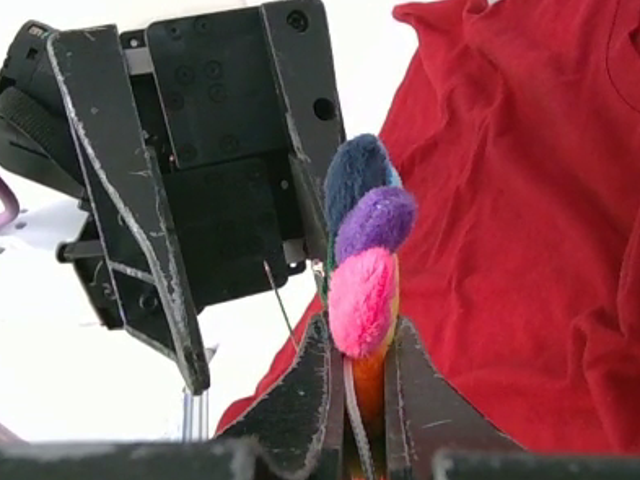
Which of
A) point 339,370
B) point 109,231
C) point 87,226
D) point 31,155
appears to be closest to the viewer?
point 339,370

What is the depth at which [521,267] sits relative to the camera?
0.33 metres

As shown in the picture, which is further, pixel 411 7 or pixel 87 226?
pixel 411 7

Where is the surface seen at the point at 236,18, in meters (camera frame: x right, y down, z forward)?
(-0.028, -0.075, 0.221)

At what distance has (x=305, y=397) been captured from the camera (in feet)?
0.31

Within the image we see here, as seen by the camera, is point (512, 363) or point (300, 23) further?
point (512, 363)

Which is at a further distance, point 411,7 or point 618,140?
point 411,7

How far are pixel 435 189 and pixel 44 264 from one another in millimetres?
255

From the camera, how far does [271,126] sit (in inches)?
9.08

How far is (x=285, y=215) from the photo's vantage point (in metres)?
0.24

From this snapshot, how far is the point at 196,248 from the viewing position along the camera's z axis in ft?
0.77

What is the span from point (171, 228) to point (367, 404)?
0.11 m

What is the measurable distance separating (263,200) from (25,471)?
202mm

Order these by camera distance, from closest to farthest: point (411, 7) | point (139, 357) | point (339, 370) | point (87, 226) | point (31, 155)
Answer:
1. point (339, 370)
2. point (31, 155)
3. point (87, 226)
4. point (411, 7)
5. point (139, 357)

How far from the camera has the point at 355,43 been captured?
2.447 feet

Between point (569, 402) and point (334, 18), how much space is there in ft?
1.91

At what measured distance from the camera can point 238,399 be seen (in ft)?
2.26

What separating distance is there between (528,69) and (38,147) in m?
0.27

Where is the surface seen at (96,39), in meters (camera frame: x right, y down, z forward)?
(-0.069, -0.062, 0.205)

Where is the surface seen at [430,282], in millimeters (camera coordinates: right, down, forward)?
(70, 27, 400)

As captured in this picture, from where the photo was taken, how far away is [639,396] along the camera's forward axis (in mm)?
220

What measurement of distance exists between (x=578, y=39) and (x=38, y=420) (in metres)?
0.88

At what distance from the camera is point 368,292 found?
0.352 feet
